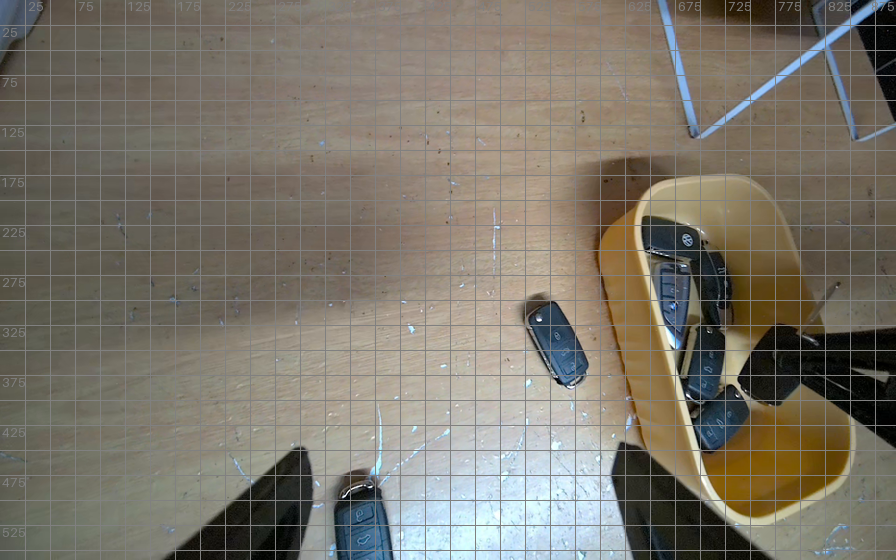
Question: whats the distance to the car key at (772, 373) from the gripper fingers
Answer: I estimate 0.295 meters.

